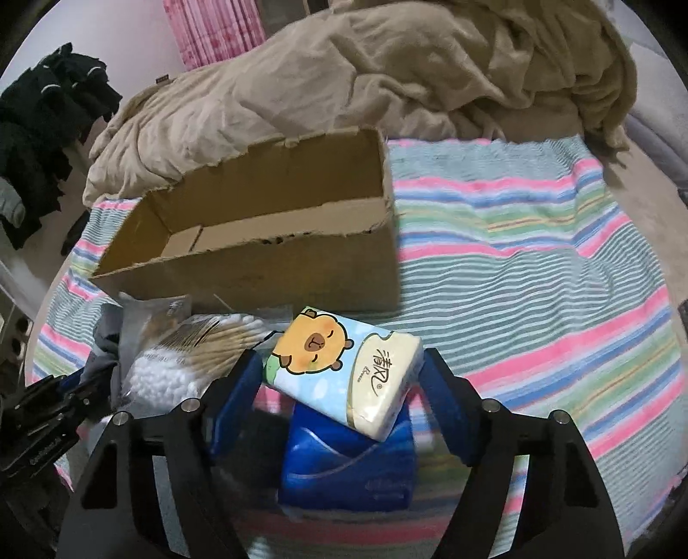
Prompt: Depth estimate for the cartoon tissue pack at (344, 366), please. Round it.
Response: 0.11m or so.

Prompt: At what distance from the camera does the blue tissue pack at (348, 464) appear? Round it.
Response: I'd estimate 0.09m.

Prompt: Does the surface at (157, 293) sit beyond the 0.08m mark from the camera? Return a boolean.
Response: True

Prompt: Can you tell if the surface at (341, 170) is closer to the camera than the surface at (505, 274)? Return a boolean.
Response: False

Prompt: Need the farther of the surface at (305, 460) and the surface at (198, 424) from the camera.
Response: Looks like the surface at (305, 460).

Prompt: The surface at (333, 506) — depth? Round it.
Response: It's 0.08m away.

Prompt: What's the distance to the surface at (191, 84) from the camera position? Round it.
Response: That's 0.44m.

